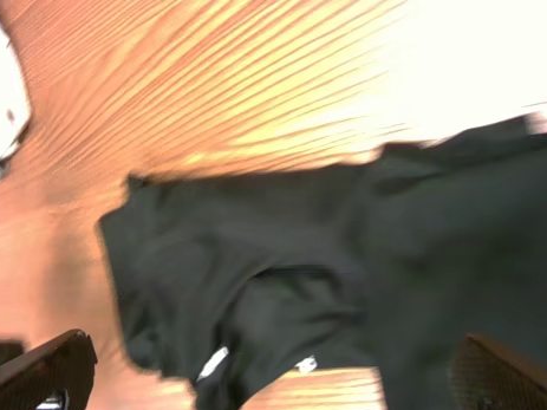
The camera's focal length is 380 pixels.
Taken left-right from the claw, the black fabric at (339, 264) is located 4cm right.
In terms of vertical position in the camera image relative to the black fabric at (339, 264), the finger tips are further down.
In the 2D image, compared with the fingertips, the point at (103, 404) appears lower.
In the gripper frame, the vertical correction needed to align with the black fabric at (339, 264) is 6cm down.
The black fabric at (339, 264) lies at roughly 24cm from the camera.
